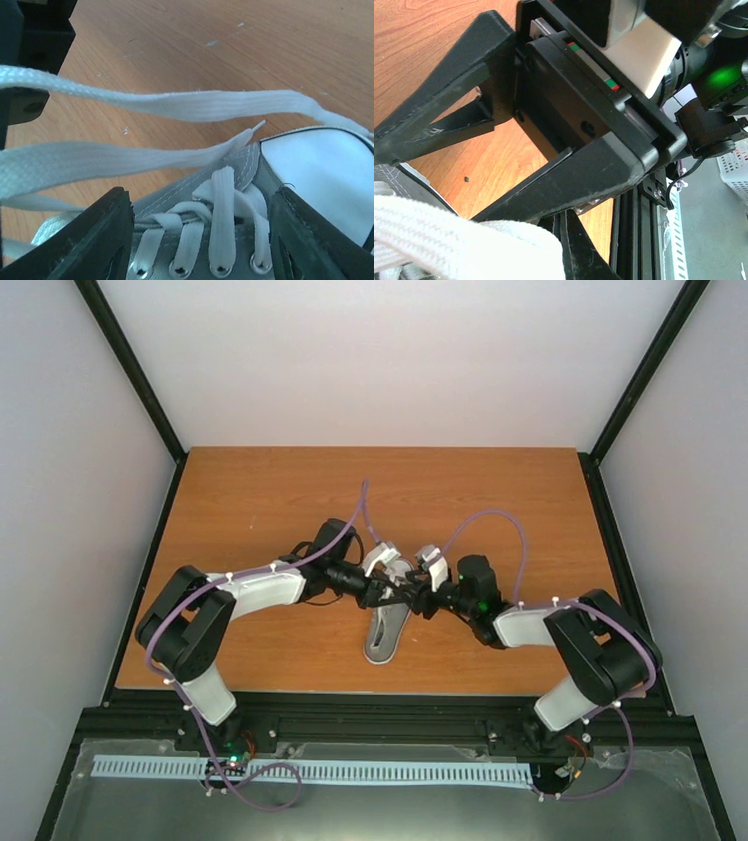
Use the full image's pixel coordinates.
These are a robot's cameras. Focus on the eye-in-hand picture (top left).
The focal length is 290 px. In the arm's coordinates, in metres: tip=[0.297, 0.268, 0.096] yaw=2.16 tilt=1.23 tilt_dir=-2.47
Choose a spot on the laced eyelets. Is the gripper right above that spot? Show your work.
Laced eyelets: at (214, 235)
Going straight down, the gripper lands at: (216, 238)
Error right in the image ≈ 0.000 m
Error up in the image ≈ 0.001 m
Image right, in the arm's axes = (cos(yaw), sin(yaw)) = (cos(2.16), sin(2.16)) = (-0.556, 0.831)
Image up, in the arm's axes = (-sin(yaw), cos(yaw)) = (-0.831, -0.556)
Move = error right × image right + error up × image up = 0.000 × (-0.556, 0.831) + 0.001 × (-0.831, -0.556) = (-0.001, -0.001) m
Target = tip + move = (0.297, 0.268) + (-0.001, -0.001) = (0.296, 0.267) m
Distance to move = √((-0.001)² + (-0.001)²) = 0.001 m
Lined up (within 0.02 m)? 0.001 < 0.02, so yes
